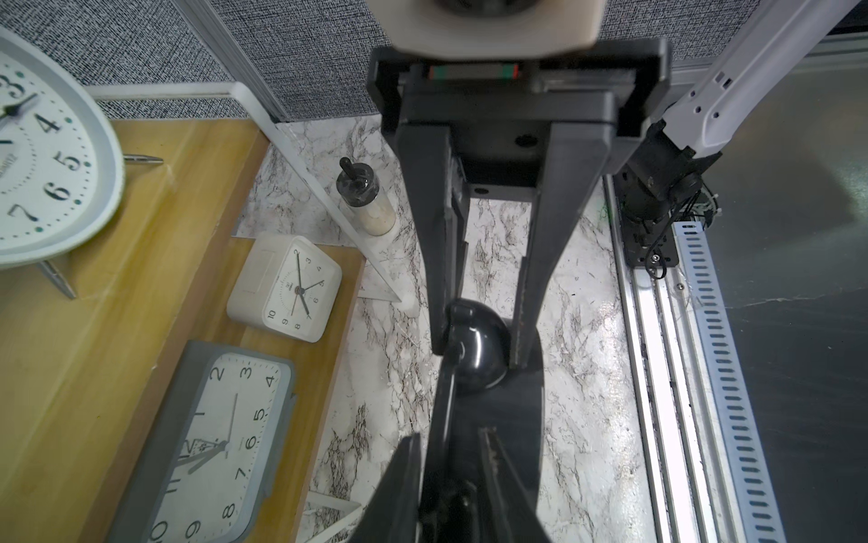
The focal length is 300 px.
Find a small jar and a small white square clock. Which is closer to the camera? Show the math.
Small jar: at (357, 182), depth ~ 45.1 cm
Small white square clock: at (287, 283), depth ~ 26.5 cm
Comparison: 26.5 < 45.1
Answer: small white square clock
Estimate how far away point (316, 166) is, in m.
0.62
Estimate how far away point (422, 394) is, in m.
0.44
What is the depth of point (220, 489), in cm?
25.8
